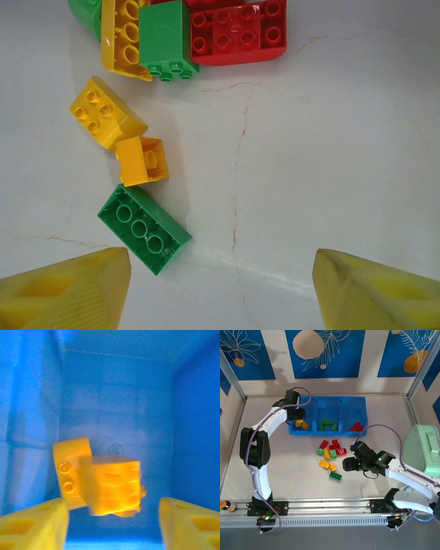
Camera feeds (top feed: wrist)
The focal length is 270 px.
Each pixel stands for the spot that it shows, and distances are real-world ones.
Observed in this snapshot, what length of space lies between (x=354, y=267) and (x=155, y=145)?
157mm

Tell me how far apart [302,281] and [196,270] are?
7.6 centimetres

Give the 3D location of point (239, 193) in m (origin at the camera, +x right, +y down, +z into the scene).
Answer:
(0.015, 0.020, 0.193)

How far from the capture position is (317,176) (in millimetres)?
178

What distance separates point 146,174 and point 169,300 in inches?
4.11

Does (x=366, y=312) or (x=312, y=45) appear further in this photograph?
(x=312, y=45)

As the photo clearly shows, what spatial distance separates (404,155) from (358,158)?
1.03 inches

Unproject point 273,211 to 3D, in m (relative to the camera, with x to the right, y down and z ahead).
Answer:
(0.038, 0.032, 0.186)

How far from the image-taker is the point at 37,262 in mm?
246

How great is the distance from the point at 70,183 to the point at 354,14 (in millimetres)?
251

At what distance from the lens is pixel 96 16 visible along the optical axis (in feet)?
0.635

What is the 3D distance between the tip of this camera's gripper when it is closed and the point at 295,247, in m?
0.104

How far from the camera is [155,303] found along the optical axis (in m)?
0.213

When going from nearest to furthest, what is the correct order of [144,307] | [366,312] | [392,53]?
[366,312], [392,53], [144,307]

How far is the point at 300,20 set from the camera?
0.180 metres

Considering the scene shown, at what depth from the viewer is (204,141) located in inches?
7.85

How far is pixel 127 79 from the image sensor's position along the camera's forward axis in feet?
0.712

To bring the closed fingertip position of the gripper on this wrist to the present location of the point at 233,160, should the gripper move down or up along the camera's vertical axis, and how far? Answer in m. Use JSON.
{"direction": "up", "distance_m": 0.036}

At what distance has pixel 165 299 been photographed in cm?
21.0

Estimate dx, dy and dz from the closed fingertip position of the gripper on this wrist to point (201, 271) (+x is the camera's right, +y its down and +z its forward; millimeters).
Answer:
(-15, 46, 108)

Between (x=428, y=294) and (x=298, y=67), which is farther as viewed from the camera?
(x=298, y=67)

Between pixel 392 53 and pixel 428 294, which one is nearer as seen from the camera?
pixel 428 294

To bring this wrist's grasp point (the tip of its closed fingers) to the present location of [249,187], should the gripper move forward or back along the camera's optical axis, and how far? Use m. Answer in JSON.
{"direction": "forward", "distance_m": 0.097}

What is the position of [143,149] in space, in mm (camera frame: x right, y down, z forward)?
(-53, -11, 190)

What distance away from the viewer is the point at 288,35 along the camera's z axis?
18.2 cm

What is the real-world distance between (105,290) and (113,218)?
131mm

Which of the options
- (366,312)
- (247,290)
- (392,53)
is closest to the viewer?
(366,312)
